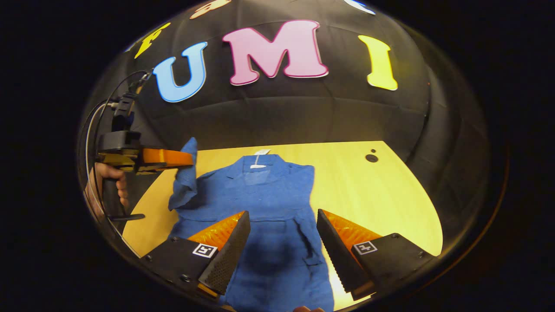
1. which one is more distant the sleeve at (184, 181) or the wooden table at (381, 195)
wooden table
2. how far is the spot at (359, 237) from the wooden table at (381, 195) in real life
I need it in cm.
32.2
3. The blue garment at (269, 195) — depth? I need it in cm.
36.4
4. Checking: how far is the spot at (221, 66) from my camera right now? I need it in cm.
38.6
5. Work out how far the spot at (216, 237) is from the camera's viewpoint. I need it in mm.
85
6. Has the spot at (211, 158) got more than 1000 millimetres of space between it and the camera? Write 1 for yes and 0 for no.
0
